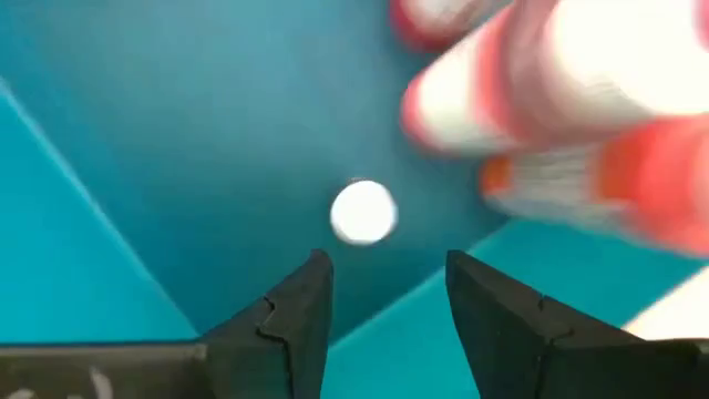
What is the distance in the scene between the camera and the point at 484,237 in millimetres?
153

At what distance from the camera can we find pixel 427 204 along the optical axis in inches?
5.85

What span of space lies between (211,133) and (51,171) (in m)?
0.054

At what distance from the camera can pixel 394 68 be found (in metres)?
0.143

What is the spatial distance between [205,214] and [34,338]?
6.4 cm

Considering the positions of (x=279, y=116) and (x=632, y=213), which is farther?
(x=279, y=116)

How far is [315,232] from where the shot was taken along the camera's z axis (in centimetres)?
14.3

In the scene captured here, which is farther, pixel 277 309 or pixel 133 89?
pixel 133 89

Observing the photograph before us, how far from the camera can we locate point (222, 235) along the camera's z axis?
0.455 ft

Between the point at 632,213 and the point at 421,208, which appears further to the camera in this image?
the point at 421,208

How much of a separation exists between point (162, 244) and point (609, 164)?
0.480 feet

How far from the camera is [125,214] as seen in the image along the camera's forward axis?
0.132 meters

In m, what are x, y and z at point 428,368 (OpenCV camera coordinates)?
(0.023, 0.054, 0.116)

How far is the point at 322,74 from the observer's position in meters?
0.139

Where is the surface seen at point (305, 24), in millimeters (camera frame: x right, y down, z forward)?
(-19, -67, 137)

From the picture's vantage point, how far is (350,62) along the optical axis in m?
0.140

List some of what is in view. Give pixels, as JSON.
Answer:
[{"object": "small white-capped bottle", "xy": [362, 211]}]

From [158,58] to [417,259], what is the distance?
125 millimetres
